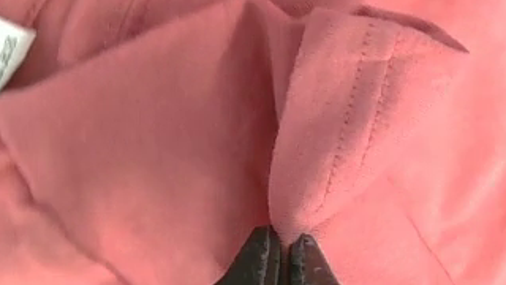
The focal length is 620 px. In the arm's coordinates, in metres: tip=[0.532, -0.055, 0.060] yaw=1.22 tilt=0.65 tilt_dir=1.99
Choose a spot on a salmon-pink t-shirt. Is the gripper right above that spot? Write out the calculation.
Salmon-pink t-shirt: at (283, 35)
Spot straight below the gripper: (244, 204)
Gap right in the image ≈ 0.011 m
Gap up in the image ≈ 0.046 m
Image right, in the arm's axes = (cos(yaw), sin(yaw)) = (cos(1.22), sin(1.22)) = (0.344, 0.939)
Image up, in the arm's axes = (-sin(yaw), cos(yaw)) = (-0.939, 0.344)
Move = gap right × image right + gap up × image up = 0.011 × (0.344, 0.939) + 0.046 × (-0.939, 0.344) = (-0.039, 0.026) m
Target = tip + move = (0.532, -0.055) + (-0.039, 0.026) = (0.493, -0.029) m
Distance to move = √((-0.039)² + 0.026²) = 0.047 m
Lined up (within 0.02 m)? 0.047 ≥ 0.02, so no
